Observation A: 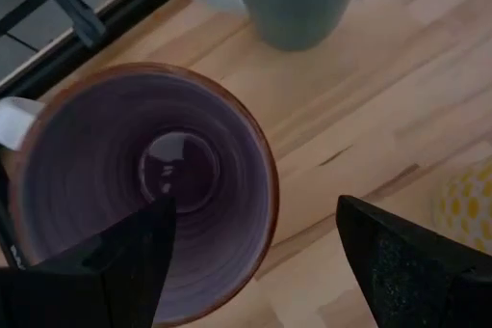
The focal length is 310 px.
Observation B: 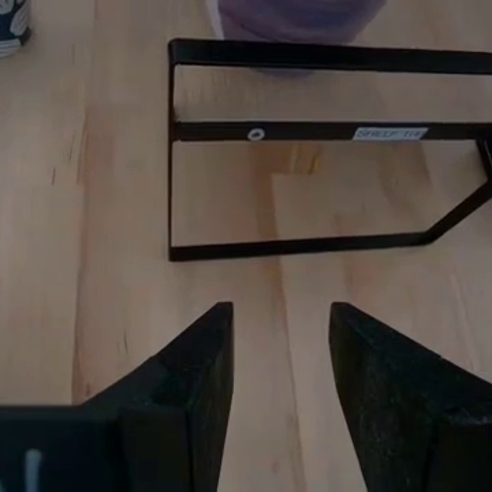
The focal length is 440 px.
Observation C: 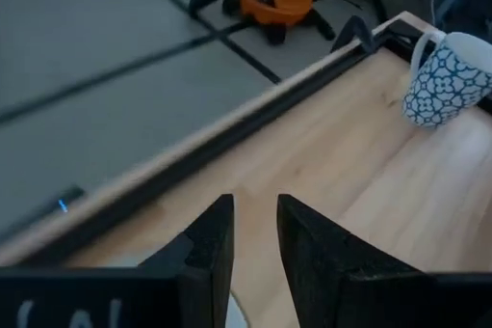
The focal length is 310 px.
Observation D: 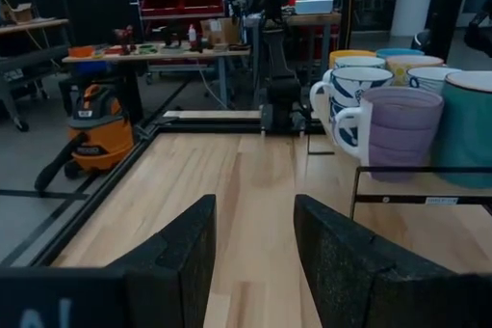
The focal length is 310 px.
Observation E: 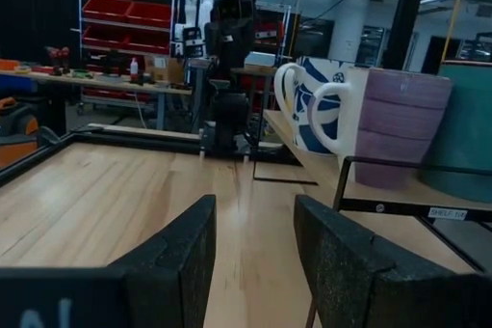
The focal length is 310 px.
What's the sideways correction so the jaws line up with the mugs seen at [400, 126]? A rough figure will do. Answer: 0.13 m to the right
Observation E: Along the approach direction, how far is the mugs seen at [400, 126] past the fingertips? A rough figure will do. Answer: roughly 0.15 m
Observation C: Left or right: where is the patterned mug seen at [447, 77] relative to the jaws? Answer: right
